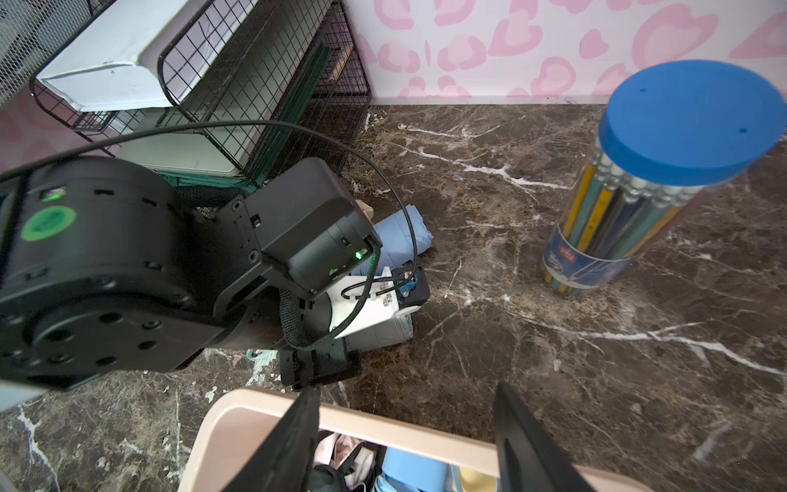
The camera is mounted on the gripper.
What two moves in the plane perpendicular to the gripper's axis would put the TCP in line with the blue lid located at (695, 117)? Right 14.2 cm; up 8.1 cm.
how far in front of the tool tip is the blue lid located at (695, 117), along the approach 8.5 cm.
